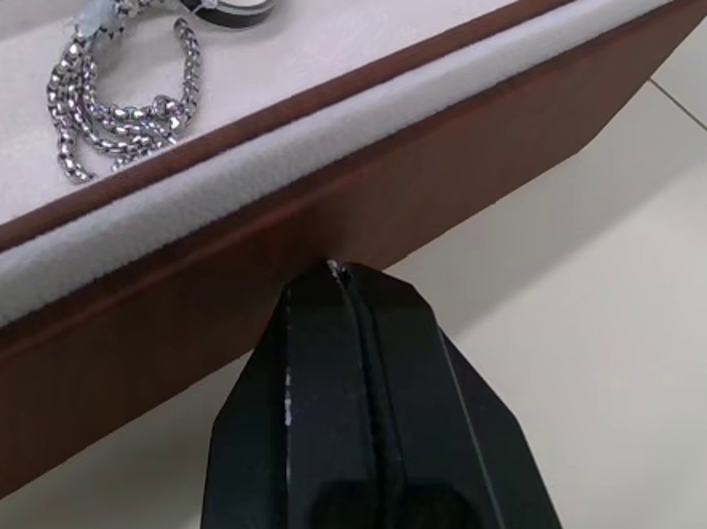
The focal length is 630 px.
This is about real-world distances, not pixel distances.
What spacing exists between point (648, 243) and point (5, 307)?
0.150 m

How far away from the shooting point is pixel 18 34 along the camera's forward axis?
13.4 cm

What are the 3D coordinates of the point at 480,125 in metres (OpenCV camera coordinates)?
(0.020, -0.022, 0.099)

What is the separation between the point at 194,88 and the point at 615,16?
0.279 ft

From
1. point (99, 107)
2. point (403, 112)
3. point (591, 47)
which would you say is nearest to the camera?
point (403, 112)

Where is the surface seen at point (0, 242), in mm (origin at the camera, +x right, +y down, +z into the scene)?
(-36, -2, 61)

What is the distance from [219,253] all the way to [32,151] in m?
0.072

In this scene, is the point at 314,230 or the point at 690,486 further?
the point at 690,486

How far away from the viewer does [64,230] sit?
0.063 m

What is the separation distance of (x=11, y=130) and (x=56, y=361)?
7.5 cm

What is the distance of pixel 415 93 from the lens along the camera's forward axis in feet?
0.270

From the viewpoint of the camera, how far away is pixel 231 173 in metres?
0.071

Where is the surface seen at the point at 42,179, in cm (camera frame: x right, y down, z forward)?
(-6.4, -1.7, 12.2)

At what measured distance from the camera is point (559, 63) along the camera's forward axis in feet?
0.335

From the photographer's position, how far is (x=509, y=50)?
0.091 m

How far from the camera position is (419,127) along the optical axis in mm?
88

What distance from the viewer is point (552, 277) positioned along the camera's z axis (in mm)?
152

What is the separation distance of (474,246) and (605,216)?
3.9 centimetres

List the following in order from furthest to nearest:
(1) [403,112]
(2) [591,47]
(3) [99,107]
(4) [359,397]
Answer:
(3) [99,107] > (2) [591,47] > (1) [403,112] > (4) [359,397]

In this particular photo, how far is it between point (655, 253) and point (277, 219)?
0.389ft

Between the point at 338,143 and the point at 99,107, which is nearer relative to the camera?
the point at 338,143

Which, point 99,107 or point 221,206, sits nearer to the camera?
point 221,206

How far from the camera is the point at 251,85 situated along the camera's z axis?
141 millimetres
